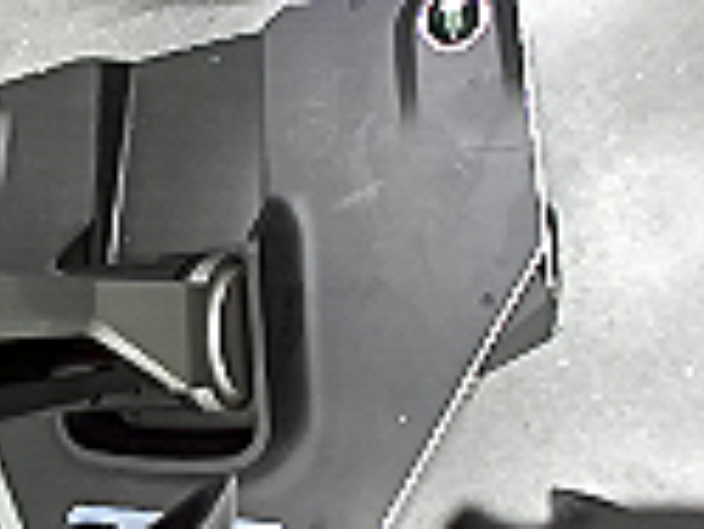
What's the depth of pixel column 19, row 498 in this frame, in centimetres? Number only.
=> 48.6
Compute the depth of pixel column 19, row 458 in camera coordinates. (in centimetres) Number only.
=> 48.6
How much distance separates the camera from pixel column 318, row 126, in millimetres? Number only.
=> 443
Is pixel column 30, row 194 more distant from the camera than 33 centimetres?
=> yes
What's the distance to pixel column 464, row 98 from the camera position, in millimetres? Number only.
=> 414
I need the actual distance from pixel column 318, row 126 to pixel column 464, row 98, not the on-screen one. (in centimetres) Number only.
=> 12.4
